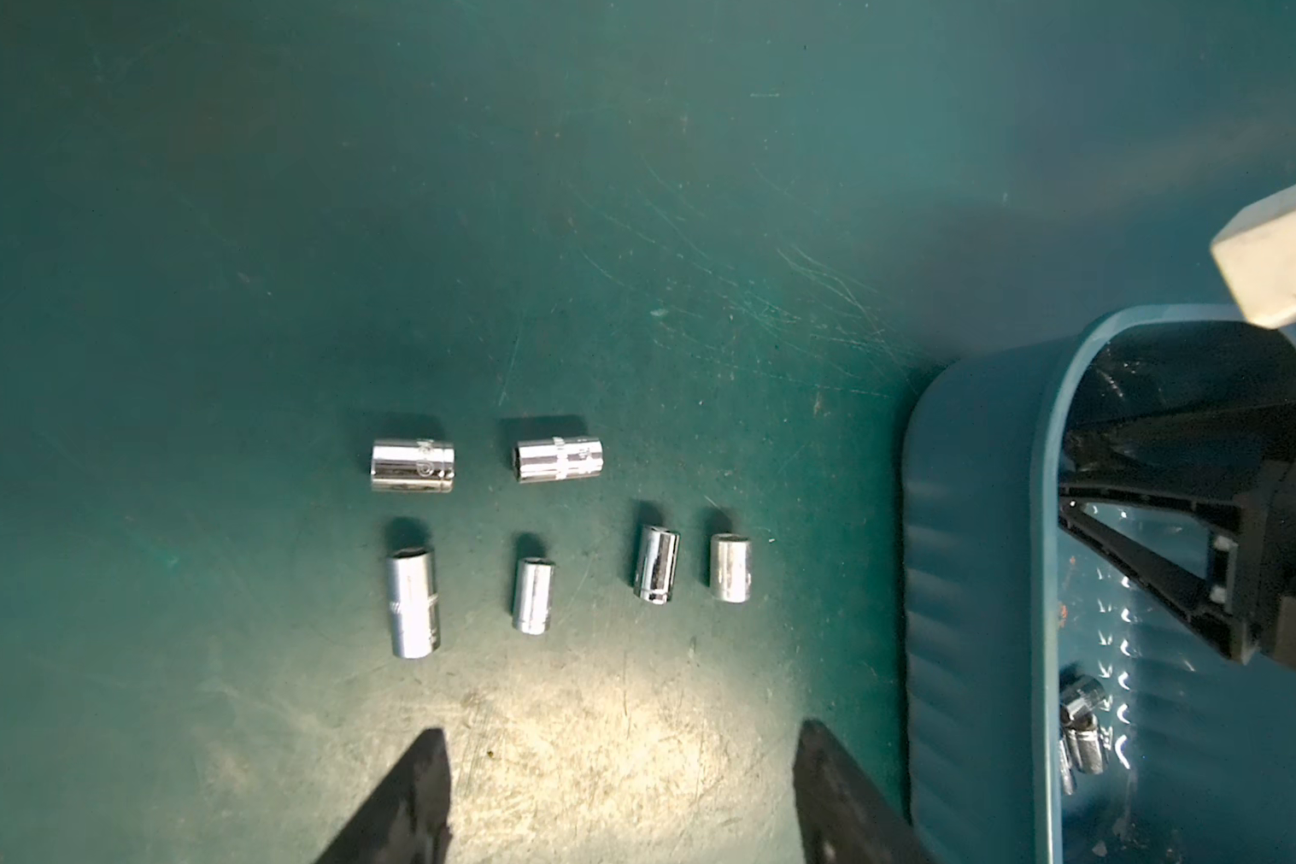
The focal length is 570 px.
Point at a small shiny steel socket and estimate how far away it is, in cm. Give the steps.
Position in the image: (413, 590)
Opposite edges: (409, 549), (417, 657)
Apparent size = sqrt((417 - 409)**2 + (657 - 549)**2) = 108 px
True size ~ 2.8 cm
Distance = focal length * true size / apparent size = 570 * 2.8 / 108 = 14.8 cm
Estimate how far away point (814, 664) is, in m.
0.210
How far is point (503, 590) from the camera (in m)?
0.169
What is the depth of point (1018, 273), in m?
0.247
